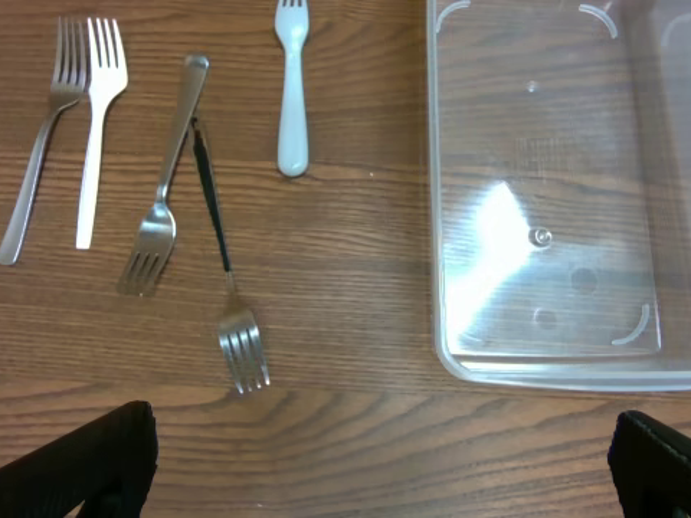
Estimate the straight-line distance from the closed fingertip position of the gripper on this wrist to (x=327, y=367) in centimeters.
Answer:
22.2

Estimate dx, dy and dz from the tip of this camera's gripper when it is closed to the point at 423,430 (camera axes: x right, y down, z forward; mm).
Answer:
(44, 78, 206)

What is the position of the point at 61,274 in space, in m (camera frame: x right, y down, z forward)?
(-0.193, 0.010, 0.334)

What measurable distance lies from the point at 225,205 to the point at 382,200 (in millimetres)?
112

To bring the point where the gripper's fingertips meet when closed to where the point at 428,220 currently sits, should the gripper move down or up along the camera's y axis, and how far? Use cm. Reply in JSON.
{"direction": "up", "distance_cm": 6.1}

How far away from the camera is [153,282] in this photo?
1.081 feet

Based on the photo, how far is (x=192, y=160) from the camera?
13.73 inches

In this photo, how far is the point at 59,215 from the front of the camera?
1.128 ft

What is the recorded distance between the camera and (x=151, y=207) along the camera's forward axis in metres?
0.340

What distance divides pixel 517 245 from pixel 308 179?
0.157 meters

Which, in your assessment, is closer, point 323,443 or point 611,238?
point 323,443

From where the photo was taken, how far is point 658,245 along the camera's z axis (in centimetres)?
32.0

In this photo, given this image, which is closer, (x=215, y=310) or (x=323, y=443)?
(x=323, y=443)

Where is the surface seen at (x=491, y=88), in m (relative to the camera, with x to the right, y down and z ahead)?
(0.113, -0.132, 0.352)

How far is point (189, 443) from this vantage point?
30.7 centimetres

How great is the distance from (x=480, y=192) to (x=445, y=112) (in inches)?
2.65

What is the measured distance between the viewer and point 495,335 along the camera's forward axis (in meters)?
0.312

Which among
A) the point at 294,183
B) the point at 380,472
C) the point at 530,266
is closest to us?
the point at 380,472

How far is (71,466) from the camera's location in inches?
2.91

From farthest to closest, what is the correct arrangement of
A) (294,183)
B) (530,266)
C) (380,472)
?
1. (294,183)
2. (530,266)
3. (380,472)

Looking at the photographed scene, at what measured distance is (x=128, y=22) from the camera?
376 millimetres

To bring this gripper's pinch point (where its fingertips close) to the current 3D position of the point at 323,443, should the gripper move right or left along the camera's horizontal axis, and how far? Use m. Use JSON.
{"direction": "left", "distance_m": 0.021}

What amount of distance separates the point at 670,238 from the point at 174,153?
0.366 metres

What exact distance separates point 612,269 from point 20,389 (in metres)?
0.407

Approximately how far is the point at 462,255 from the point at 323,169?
118 mm

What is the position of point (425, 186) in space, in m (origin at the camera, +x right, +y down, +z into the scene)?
(0.059, -0.053, 0.338)
